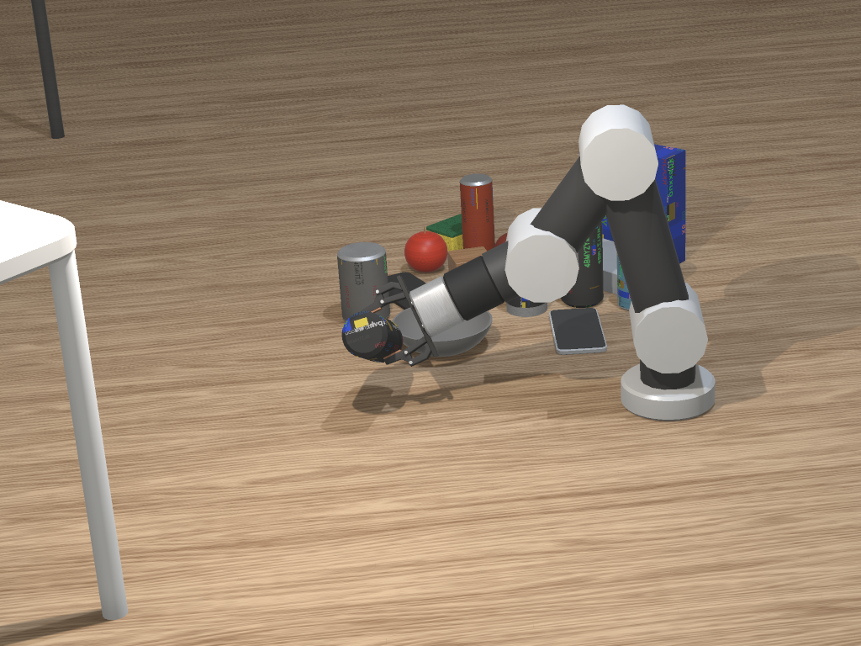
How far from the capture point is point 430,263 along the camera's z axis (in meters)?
2.755

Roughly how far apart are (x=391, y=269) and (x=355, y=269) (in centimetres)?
25.1

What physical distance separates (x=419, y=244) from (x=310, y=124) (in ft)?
3.045

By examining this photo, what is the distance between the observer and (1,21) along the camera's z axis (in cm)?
468.6

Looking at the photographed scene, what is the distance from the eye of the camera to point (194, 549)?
2.014m

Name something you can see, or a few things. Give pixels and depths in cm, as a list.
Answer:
- can (361, 277): 256.5 cm
- jar (371, 336): 222.0 cm

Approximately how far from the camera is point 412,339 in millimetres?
2438

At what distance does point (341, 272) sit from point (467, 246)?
315mm

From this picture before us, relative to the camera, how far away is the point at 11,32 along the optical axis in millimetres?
4556

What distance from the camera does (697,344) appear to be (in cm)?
221.2

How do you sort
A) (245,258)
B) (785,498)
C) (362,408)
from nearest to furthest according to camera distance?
(785,498)
(362,408)
(245,258)

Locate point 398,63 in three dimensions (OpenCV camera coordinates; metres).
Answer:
(-0.074, -0.610, 4.027)

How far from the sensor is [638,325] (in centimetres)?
220.5

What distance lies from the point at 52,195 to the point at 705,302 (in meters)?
1.332

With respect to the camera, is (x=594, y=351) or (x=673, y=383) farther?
(x=594, y=351)

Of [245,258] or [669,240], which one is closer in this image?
[669,240]

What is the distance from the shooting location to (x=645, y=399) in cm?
224.6

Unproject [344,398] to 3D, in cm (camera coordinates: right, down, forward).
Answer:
(-11.9, 10.4, 236.9)
